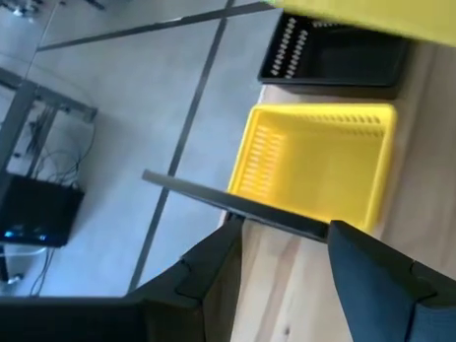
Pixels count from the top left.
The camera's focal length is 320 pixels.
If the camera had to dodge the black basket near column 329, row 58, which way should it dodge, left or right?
left
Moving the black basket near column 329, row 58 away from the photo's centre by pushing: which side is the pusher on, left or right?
left
